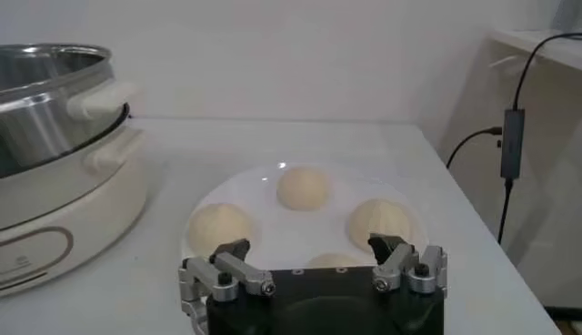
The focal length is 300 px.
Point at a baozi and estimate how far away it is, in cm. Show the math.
Pixel: (305, 188)
Opposite edges: (276, 188), (329, 188)
Size in pixels = 329 - 276 = 53 px
Real size ≈ 8.6 cm
Depth = focal length * real size / size in pixels = 300 * 8.6 / 53 = 48.7 cm
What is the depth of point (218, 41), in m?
0.648
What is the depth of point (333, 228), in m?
0.420
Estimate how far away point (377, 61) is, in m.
0.653
